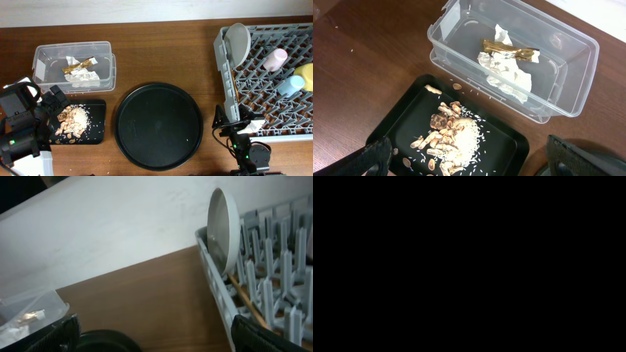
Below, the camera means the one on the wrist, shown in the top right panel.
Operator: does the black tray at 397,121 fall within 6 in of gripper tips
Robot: no
